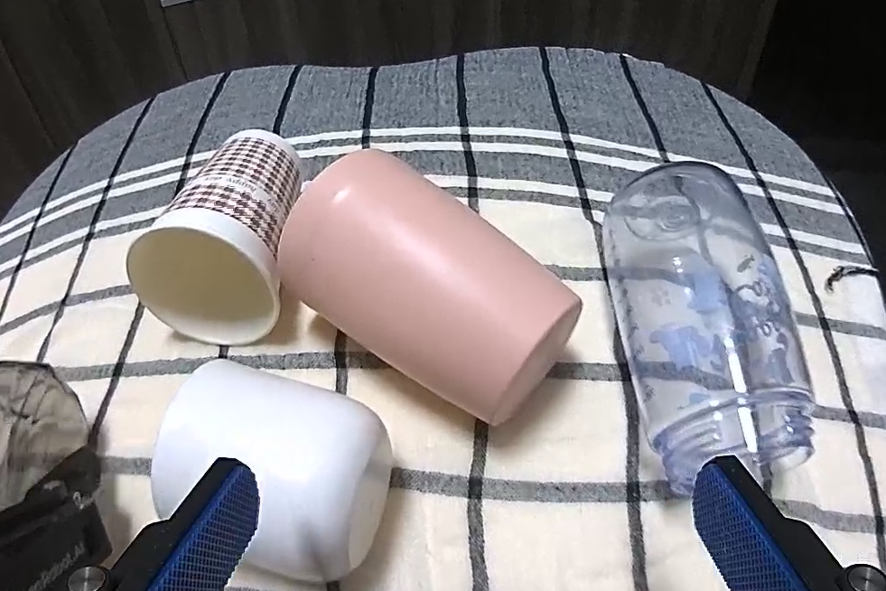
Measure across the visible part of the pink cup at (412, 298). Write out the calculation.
Physical size ≈ 6.4 cm
Edges: (374, 353), (473, 212)
Size in the image = sqrt((473 - 374)^2 + (353 - 212)^2) = 172 px
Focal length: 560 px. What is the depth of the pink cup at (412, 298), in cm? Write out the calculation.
Distance = focal length * physical size / size in the image = 560 * 6.4 / 172 = 20.8 cm
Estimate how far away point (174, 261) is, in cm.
20.9
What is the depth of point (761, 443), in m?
0.162
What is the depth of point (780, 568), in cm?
7.1
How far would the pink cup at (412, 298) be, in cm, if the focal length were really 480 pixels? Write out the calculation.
Distance = focal length * physical size / size in the image = 480 * 6.4 / 172 = 17.9 cm
